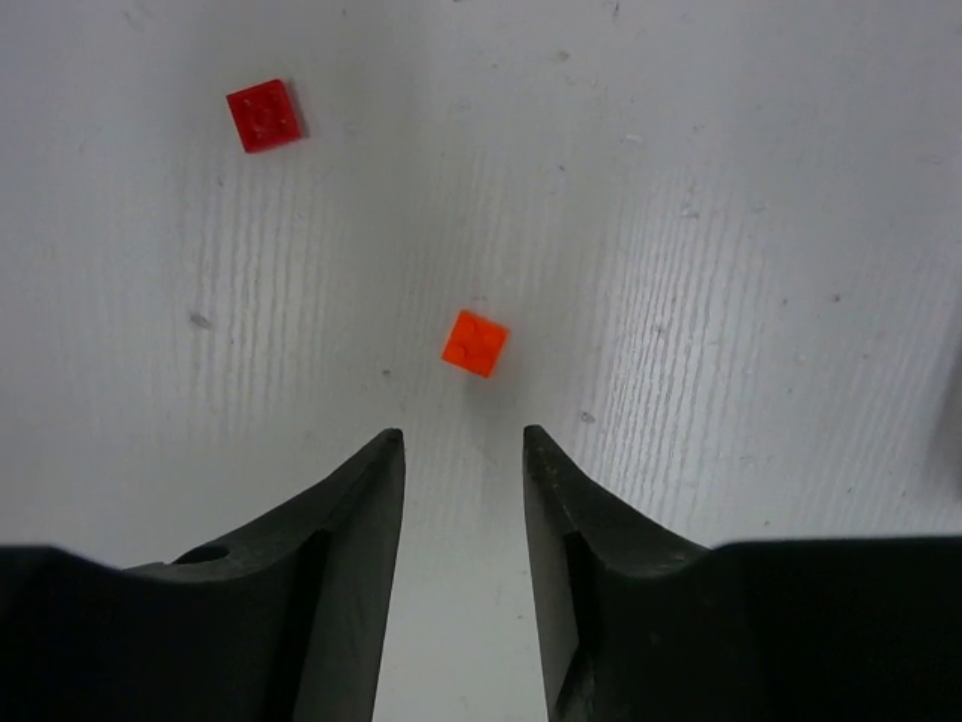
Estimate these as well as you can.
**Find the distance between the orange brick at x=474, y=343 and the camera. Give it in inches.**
Roughly 7.1 in from the viewpoint.

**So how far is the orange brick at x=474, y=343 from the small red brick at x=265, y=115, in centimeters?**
Close to 8.8 cm.

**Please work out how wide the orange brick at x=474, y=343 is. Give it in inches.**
The orange brick at x=474, y=343: about 0.7 in.

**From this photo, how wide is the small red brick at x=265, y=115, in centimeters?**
About 1.8 cm, judging by the image.

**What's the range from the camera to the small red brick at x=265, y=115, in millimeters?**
I'd estimate 165 mm.

